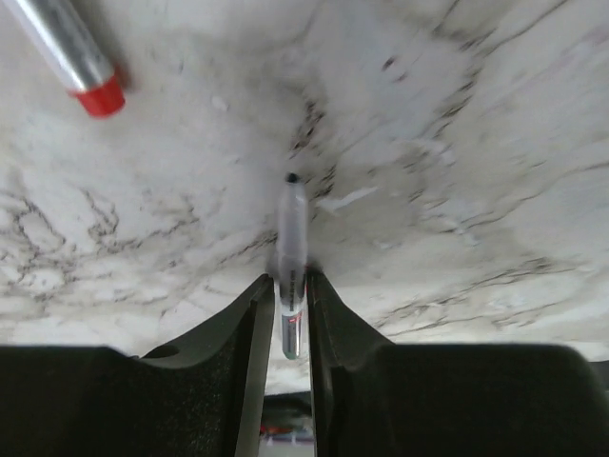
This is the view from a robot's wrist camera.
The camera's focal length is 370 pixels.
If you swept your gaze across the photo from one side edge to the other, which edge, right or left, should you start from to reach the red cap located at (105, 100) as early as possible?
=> left
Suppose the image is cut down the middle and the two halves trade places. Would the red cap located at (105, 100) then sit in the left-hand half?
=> no
